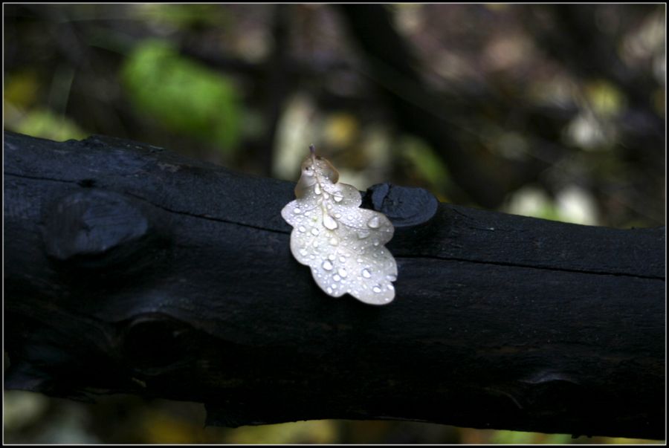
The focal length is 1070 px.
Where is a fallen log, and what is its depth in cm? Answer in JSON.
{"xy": [298, 346], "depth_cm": 54.1}
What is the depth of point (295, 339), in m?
0.540
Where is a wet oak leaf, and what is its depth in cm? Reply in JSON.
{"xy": [340, 236], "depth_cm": 56.4}
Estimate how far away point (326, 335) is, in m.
0.543
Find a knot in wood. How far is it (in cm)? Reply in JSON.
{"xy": [92, 224], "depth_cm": 51.6}
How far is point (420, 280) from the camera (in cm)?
55.7
